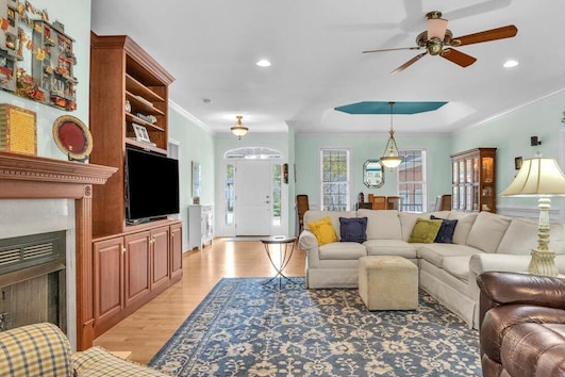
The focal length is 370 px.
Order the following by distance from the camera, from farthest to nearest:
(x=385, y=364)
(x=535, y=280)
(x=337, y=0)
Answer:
(x=337, y=0), (x=385, y=364), (x=535, y=280)

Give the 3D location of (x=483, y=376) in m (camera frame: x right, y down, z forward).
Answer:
(1.12, 1.04, 1.98)

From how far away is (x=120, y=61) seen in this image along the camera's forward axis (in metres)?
3.60

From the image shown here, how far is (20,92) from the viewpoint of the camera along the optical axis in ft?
7.32

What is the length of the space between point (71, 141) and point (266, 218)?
6.82m

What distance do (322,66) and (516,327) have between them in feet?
11.3

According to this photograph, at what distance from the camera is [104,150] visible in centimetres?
360

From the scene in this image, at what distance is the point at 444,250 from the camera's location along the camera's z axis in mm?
4044

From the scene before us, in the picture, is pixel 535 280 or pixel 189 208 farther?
pixel 189 208

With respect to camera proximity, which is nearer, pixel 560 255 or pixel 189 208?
pixel 560 255

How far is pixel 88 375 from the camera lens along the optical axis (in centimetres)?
135

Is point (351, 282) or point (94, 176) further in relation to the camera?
point (351, 282)

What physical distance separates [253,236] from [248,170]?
1.63m

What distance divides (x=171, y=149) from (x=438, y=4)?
16.0ft

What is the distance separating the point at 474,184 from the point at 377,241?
3505mm

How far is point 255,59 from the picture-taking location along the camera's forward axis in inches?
163

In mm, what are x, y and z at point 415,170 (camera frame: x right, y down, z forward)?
(3329, -435, 9136)

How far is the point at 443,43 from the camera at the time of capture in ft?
9.89

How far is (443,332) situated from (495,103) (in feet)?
15.6

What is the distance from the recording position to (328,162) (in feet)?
30.2

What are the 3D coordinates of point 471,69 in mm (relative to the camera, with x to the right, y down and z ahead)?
(2321, -1450, 4467)

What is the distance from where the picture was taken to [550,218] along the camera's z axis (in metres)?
5.46

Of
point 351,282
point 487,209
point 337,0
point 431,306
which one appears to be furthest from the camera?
point 487,209
